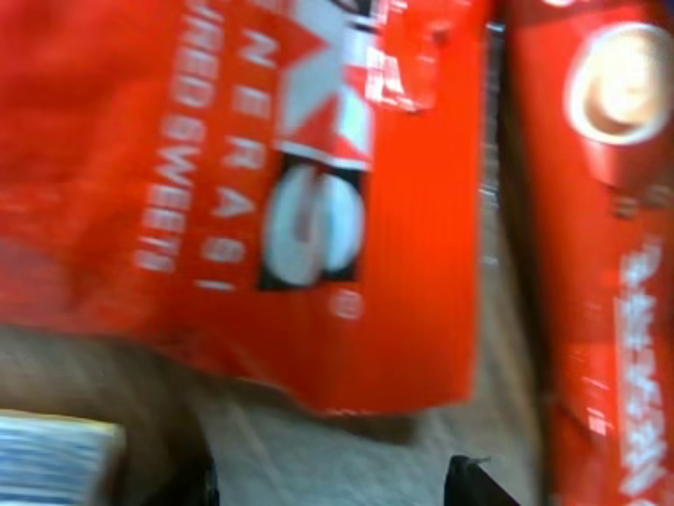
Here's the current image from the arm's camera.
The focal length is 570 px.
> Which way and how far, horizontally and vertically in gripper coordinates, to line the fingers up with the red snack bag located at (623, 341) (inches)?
right: 1.9, up: 0.9
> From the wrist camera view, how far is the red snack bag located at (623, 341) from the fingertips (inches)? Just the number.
2.1
